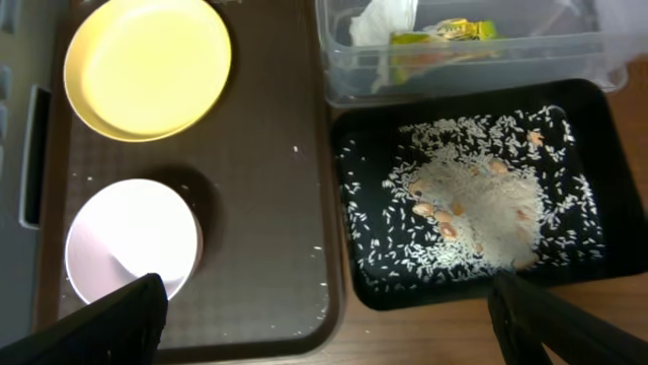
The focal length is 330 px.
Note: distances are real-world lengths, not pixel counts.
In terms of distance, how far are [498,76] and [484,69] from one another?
1.03 inches

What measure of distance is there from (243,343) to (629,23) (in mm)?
494

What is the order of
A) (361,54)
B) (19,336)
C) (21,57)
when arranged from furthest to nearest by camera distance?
1. (21,57)
2. (19,336)
3. (361,54)

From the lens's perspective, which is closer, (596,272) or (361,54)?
(361,54)

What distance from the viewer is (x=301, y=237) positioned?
332 millimetres

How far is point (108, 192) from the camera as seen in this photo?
29.7 centimetres

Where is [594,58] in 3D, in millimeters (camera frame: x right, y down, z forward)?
(248, -111, 295)

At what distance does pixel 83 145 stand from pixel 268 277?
9.87 inches

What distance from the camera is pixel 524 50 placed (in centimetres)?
26.6

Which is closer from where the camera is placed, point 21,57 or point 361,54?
point 361,54

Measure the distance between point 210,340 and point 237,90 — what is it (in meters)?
0.260

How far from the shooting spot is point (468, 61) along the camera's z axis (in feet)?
0.939

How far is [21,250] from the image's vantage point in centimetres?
31.1

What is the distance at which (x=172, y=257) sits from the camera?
331 millimetres

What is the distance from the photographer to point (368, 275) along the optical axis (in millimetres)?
324

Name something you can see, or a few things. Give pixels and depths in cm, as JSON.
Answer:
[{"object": "crumbs", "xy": [471, 207], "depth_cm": 33.4}, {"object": "black tray", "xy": [608, 203], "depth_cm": 32.2}]

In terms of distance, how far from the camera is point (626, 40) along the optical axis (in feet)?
0.890

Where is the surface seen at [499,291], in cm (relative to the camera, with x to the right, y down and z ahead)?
(4.8, 2.9, 8.7)
